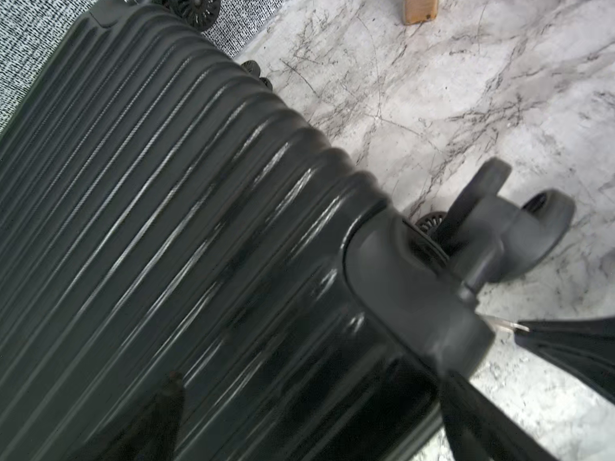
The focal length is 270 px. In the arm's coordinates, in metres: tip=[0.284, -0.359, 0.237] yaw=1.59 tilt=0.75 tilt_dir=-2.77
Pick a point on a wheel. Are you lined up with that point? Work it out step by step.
Wheel: pixel (199, 12)
Where the gripper would land if lowered vertically: (318, 367)
Offset right in the image ≈ -0.126 m
Offset up in the image ≈ 0.277 m
Image right, in the arm's axes = (cos(yaw), sin(yaw)) = (cos(1.59), sin(1.59)) = (-0.019, 1.000)
Image up, in the arm's axes = (-sin(yaw), cos(yaw)) = (-1.000, -0.019)
Move = offset right × image right + offset up × image up = -0.126 × (-0.019, 1.000) + 0.277 × (-1.000, -0.019) = (-0.275, -0.131) m
Target = tip + move = (0.284, -0.359) + (-0.275, -0.131) = (0.009, -0.490) m
Distance to move = √((-0.275)² + (-0.131)²) = 0.305 m
Lined up (within 0.02 m)? 0.305 ≥ 0.02, so no
